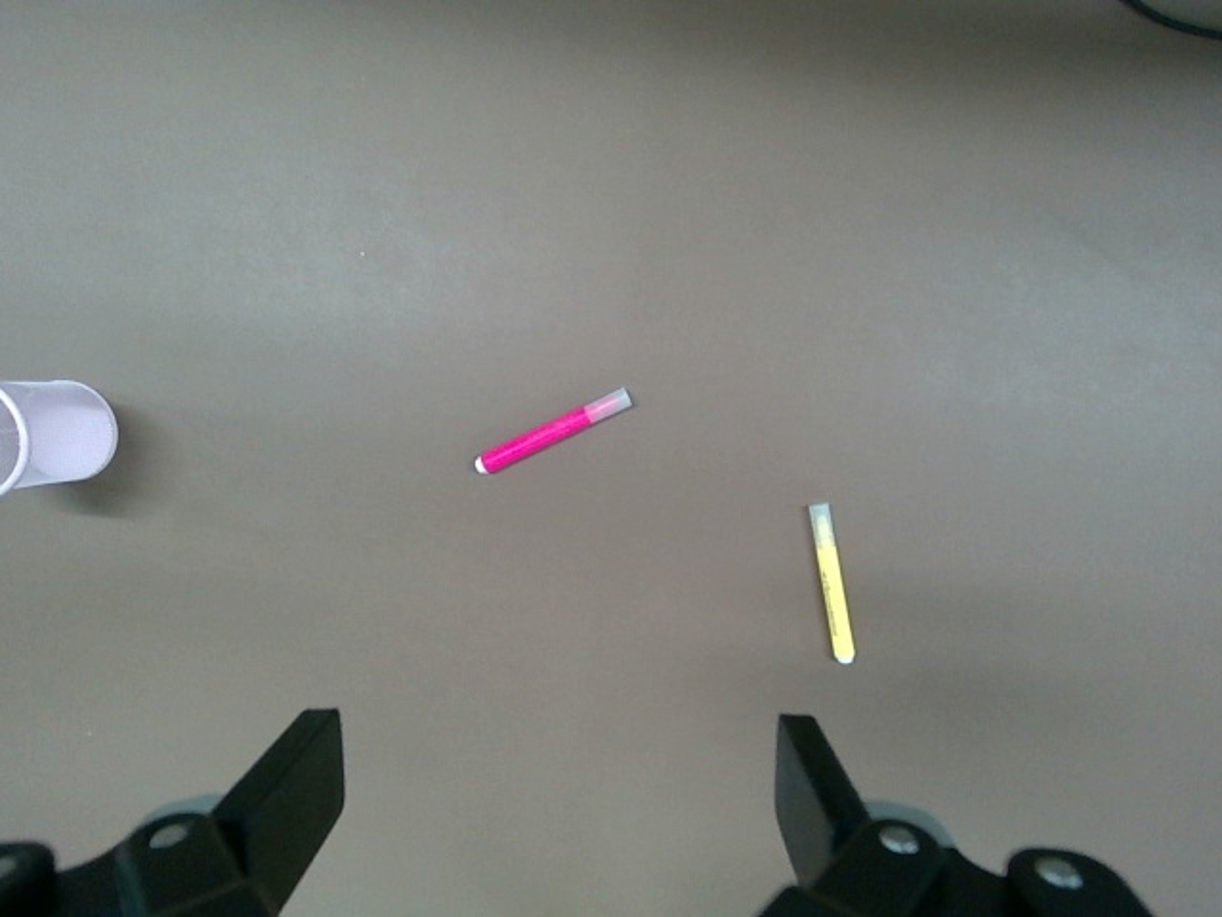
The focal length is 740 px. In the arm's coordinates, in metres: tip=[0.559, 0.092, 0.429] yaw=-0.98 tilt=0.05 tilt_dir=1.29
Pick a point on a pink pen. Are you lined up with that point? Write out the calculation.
Pink pen: pixel (608, 405)
Where the gripper would land: (614, 493)
Offset right in the image ≈ -0.005 m
Offset up in the image ≈ 0.070 m
Image right, in the arm's axes = (cos(yaw), sin(yaw)) = (cos(-0.98), sin(-0.98)) = (0.557, -0.830)
Image up, in the arm's axes = (-sin(yaw), cos(yaw)) = (0.830, 0.557)
Move = offset right * image right + offset up * image up = -0.005 * (0.557, -0.830) + 0.070 * (0.830, 0.557) = (0.055, 0.043) m
Goal = tip + move = (0.559, 0.092) + (0.055, 0.043) = (0.614, 0.135) m
Distance to move = sqrt(0.055^2 + 0.043^2) = 0.070 m
Lined up (within 0.02 m)? 0.070 >= 0.02, so no
